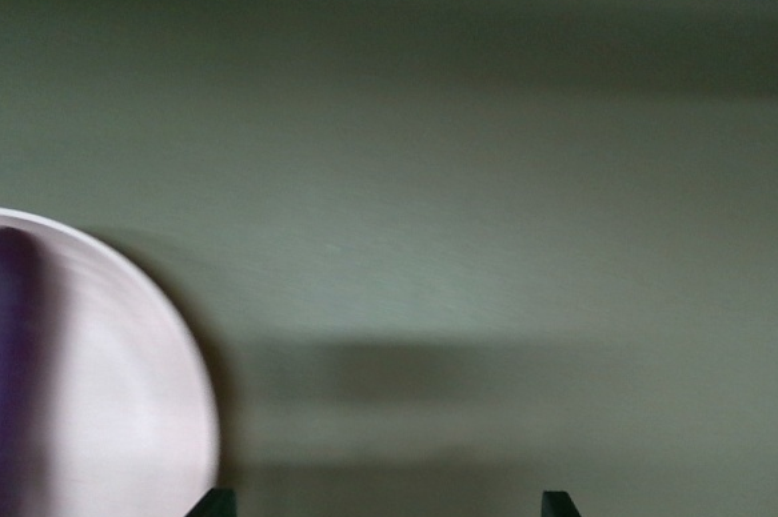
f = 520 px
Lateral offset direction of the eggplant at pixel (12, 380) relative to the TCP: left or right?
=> left
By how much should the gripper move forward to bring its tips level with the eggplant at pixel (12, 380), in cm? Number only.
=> 5.2
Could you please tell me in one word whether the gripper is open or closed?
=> Open
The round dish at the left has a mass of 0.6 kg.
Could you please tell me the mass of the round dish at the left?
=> 0.6 kg
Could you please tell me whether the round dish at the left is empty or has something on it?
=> It has something on it.
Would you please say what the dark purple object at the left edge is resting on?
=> It is resting on a pale pink plate.
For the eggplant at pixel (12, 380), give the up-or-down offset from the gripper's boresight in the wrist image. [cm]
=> 2.6 up
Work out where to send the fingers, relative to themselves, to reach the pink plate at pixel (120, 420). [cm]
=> 12.4 left / 0.6 up / 6.3 forward
